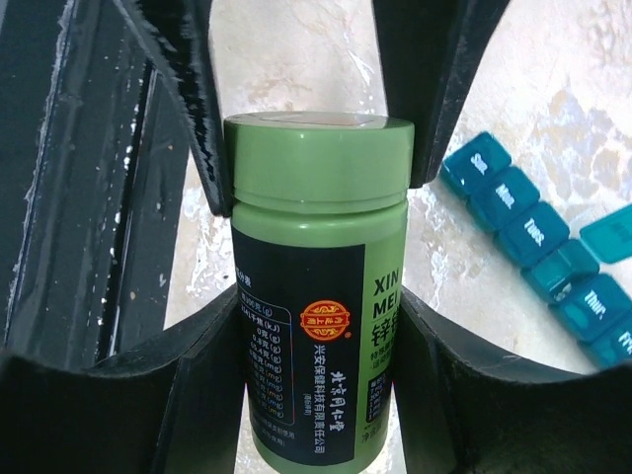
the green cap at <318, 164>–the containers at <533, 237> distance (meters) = 0.21
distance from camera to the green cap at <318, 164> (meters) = 0.08
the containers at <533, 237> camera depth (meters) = 0.24
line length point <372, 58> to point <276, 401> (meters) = 0.26
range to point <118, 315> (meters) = 0.27
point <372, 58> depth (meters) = 0.28
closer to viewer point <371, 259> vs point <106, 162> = point <371, 259>
